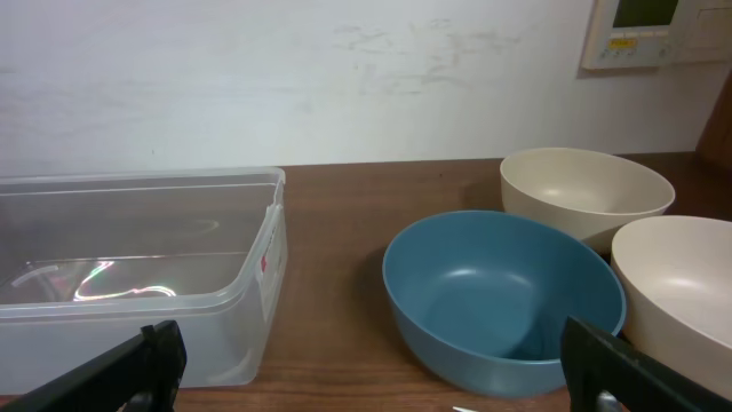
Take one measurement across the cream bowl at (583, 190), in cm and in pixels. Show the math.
Physical size: about 16.6 cm
Opposite edges: (506, 158), (641, 218)
Size in pixels = sqrt((641 - 506)^2 + (218 - 158)^2) = 148 px
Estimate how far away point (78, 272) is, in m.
0.394
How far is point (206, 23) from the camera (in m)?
0.531
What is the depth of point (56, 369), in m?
0.254
